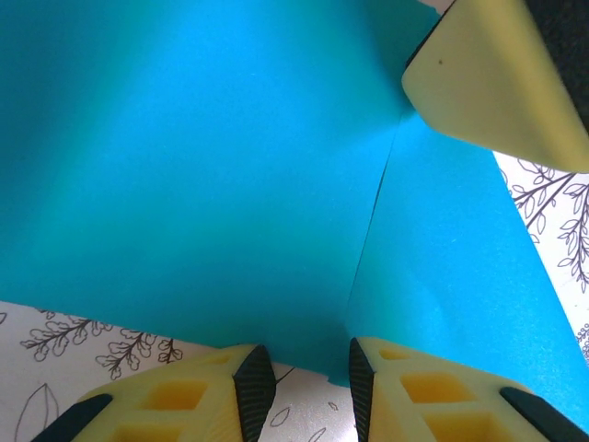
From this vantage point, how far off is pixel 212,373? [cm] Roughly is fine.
Its depth is about 7 cm.

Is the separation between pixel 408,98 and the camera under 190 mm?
Yes

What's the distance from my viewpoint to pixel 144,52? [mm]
I'd say 78 mm.

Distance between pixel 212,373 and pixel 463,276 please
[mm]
Around 71 mm.

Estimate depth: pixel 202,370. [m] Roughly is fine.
0.07 m or so.

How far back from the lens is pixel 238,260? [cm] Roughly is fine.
It's roughly 9 cm from the lens.

